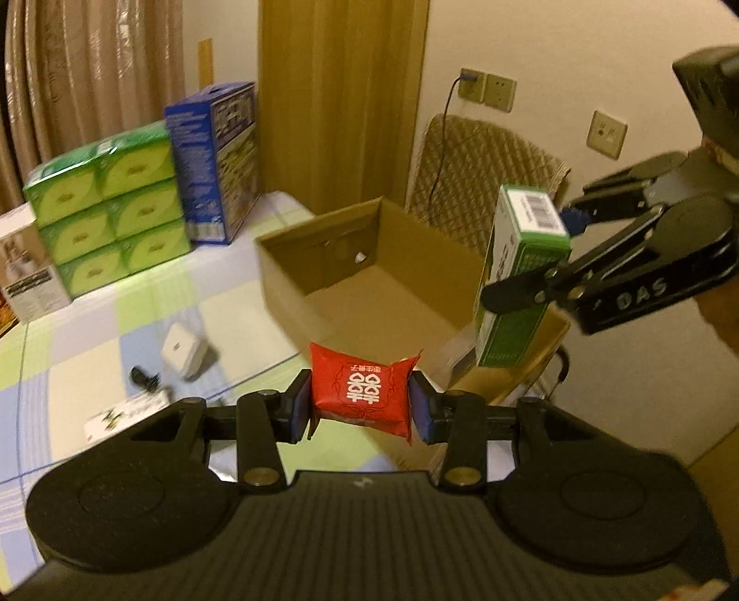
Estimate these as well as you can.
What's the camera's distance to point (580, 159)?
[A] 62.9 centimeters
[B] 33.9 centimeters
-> A
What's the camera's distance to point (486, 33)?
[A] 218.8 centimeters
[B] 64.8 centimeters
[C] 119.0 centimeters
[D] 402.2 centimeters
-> B
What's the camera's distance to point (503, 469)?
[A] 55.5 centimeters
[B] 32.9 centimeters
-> B
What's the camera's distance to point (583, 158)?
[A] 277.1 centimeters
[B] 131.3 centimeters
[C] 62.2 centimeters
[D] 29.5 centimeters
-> C
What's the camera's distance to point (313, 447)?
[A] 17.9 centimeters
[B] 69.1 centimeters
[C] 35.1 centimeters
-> C
